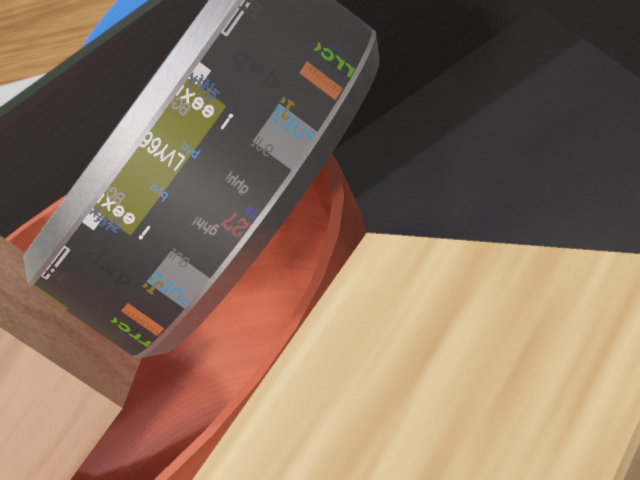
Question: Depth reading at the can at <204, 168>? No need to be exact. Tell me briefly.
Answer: Depth: 264 mm.

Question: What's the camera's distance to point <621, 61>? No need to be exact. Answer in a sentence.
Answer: Point <621, 61> sits about 400 mm away.

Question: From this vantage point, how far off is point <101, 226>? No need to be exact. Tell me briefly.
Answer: About 268 mm.

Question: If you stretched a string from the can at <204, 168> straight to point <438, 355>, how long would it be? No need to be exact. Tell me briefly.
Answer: Roughly 81 mm in a straight line.

